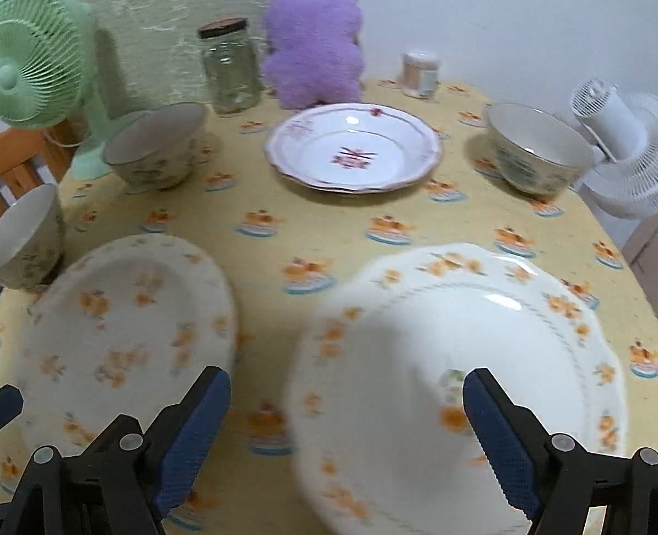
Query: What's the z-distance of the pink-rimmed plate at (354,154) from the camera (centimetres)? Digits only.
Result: 35.4
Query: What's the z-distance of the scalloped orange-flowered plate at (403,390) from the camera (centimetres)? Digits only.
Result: 19.3
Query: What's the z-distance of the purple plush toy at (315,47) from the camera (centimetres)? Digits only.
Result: 38.0
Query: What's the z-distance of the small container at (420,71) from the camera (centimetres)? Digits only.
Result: 43.0
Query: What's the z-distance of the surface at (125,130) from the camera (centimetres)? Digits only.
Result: 32.8
